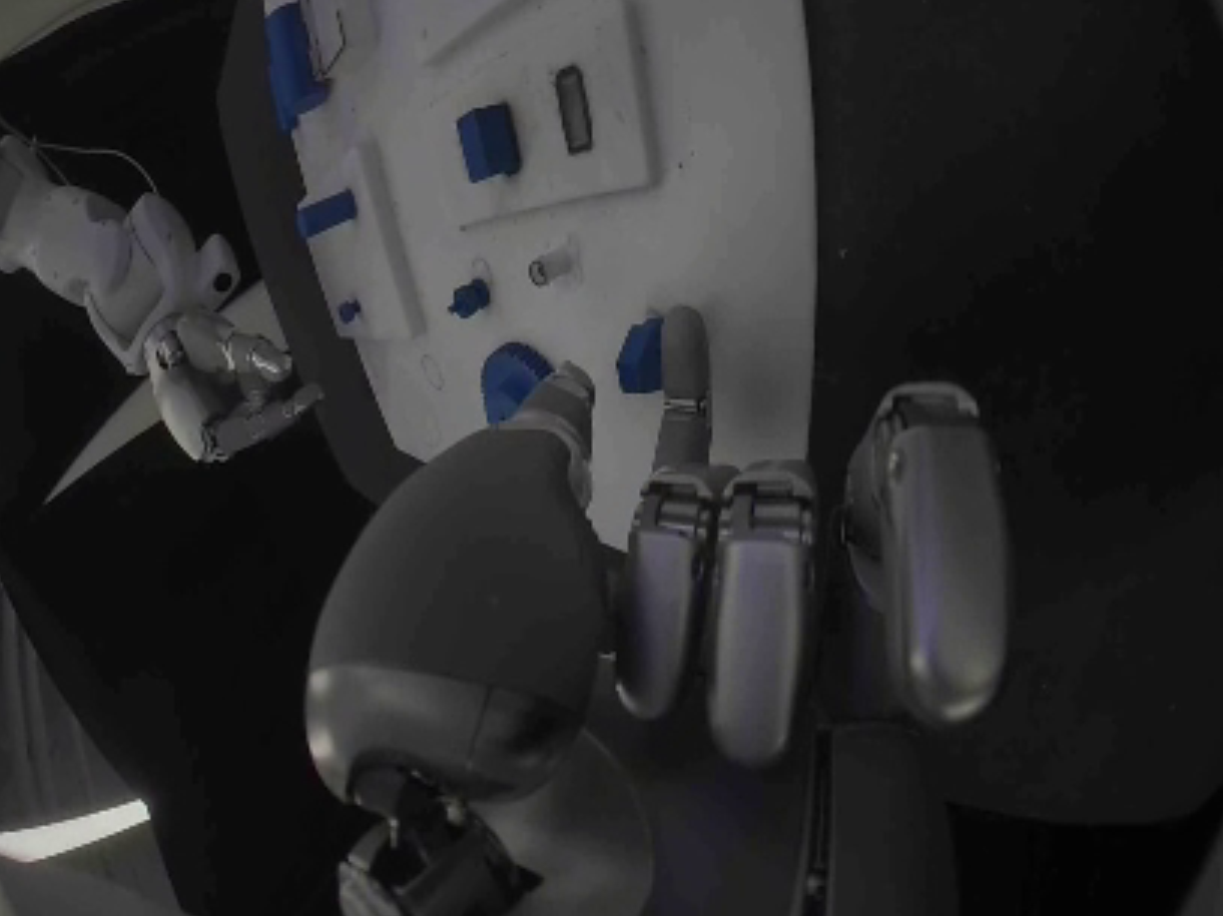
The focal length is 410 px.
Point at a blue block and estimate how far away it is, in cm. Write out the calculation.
Pixel: (488, 136)
Opposite edges: (482, 110), (495, 175)
Apparent size = √((495 - 482)² + (175 - 110)²) = 66 px
True size ≈ 2.1 cm
Depth = focal length × true size / apparent size = 410 × 2.1 / 66 = 13.0 cm
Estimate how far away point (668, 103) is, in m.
0.12
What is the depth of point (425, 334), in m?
0.26
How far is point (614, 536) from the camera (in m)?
0.23
